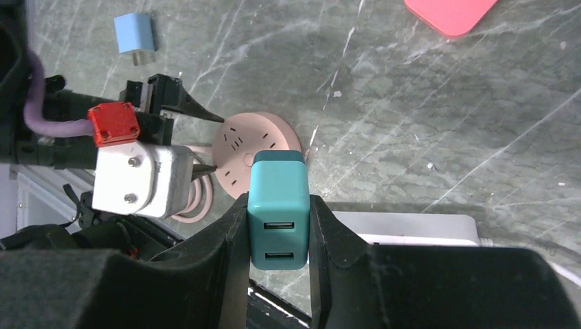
Is the teal USB charger plug narrow enough to fit between gripper fingers opened all the way to 3.5 cm? Write 1 for yes and 0 for no. 1
For moving the round pink socket hub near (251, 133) to the teal USB charger plug, state the direction in the image: up or down. Down.
Destination is the teal USB charger plug. Moving the round pink socket hub there: closer to the camera or farther from the camera? Closer.
